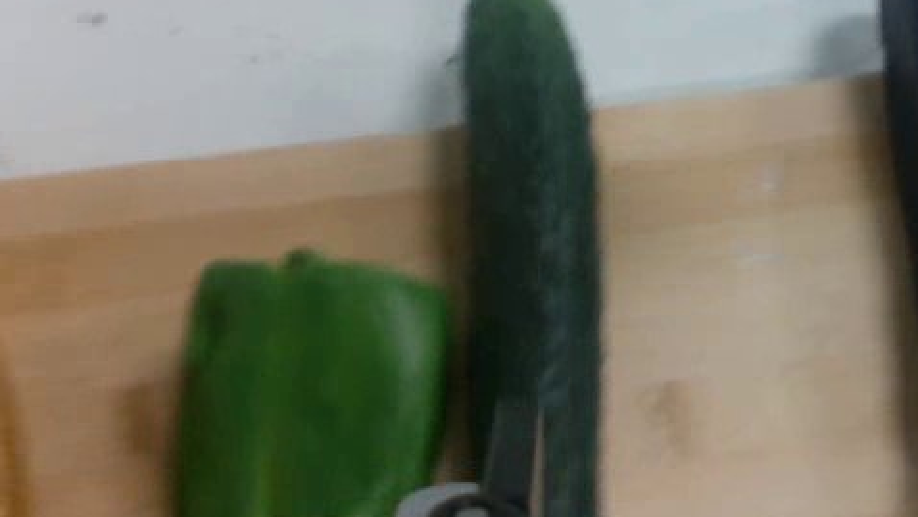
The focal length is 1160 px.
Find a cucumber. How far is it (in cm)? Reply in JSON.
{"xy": [532, 202], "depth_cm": 30.3}
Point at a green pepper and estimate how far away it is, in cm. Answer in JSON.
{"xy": [312, 416], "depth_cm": 27.3}
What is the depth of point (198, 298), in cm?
28.2
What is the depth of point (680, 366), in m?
0.341
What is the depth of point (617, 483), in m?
0.329
